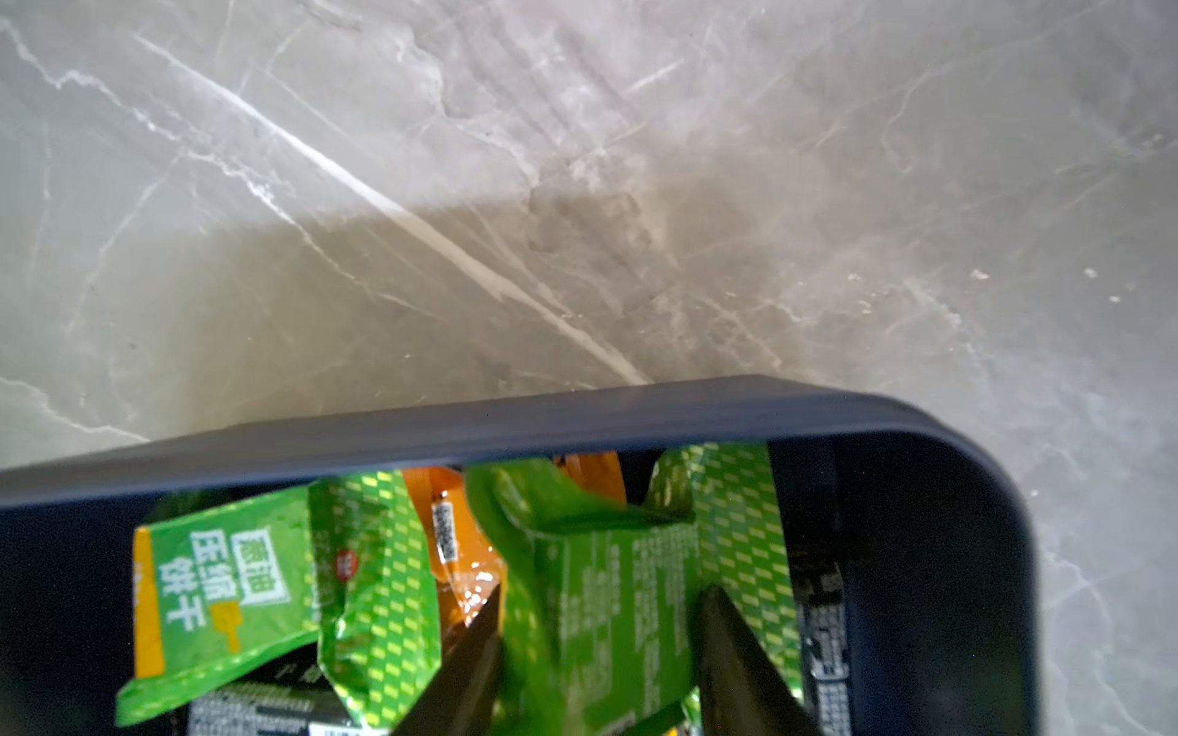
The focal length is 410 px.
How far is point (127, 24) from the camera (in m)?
0.12
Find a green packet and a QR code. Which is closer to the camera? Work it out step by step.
Green packet: at (566, 627), depth ≈ 6.0 cm
QR code: at (443, 509), depth ≈ 9.7 cm
Comparison: 6.0 < 9.7
Closer: green packet
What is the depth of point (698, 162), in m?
0.12
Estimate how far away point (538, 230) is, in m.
0.12
